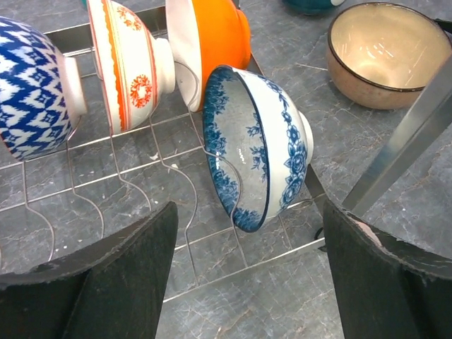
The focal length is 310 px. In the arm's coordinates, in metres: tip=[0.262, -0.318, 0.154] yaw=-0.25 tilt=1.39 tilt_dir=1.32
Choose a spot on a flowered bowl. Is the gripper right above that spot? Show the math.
Flowered bowl: at (29, 78)
Spot straight below the gripper: (246, 269)
Error right in the picture ≈ -0.155 m
Error up in the picture ≈ 0.104 m
Picture right, in the arm's axes = (cos(yaw), sin(yaw)) = (cos(-0.25), sin(-0.25)) = (0.969, -0.247)
Picture up, in the arm's axes = (-sin(yaw), cos(yaw)) = (0.247, 0.969)
Move = error right × picture right + error up × picture up = -0.155 × (0.969, -0.247) + 0.104 × (0.247, 0.969) = (-0.125, 0.139) m
New position = tip + move = (0.262, -0.318) + (-0.125, 0.139) = (0.137, -0.179) m
Distance to move = √((-0.125)² + 0.139²) = 0.187 m
Lined up (within 0.02 m)? 0.187 ≥ 0.02, so no
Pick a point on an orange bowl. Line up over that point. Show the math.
Orange bowl: at (207, 24)
Spot straight below the gripper: (246, 269)
Error right in the picture ≈ -0.030 m
Error up in the picture ≈ 0.146 m
Picture right, in the arm's axes = (cos(yaw), sin(yaw)) = (cos(-0.25), sin(-0.25)) = (0.969, -0.247)
Picture up, in the arm's axes = (-sin(yaw), cos(yaw)) = (0.247, 0.969)
Move = error right × picture right + error up × picture up = -0.030 × (0.969, -0.247) + 0.146 × (0.247, 0.969) = (0.007, 0.149) m
New position = tip + move = (0.262, -0.318) + (0.007, 0.149) = (0.269, -0.169) m
Distance to move = √(0.007² + 0.149²) = 0.149 m
Lined up already (within 0.02 m)? 0.149 ≥ 0.02, so no
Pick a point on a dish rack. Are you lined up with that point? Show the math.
Dish rack: at (62, 198)
Spot straight below the gripper: (246, 269)
Error right in the picture ≈ -0.183 m
Error up in the picture ≈ 0.067 m
Picture right, in the arm's axes = (cos(yaw), sin(yaw)) = (cos(-0.25), sin(-0.25)) = (0.969, -0.247)
Picture up, in the arm's axes = (-sin(yaw), cos(yaw)) = (0.247, 0.969)
Move = error right × picture right + error up × picture up = -0.183 × (0.969, -0.247) + 0.067 × (0.247, 0.969) = (-0.161, 0.110) m
New position = tip + move = (0.262, -0.318) + (-0.161, 0.110) = (0.101, -0.208) m
Distance to move = √((-0.161)² + 0.110²) = 0.195 m
Lined up (within 0.02 m)? 0.195 ≥ 0.02, so no
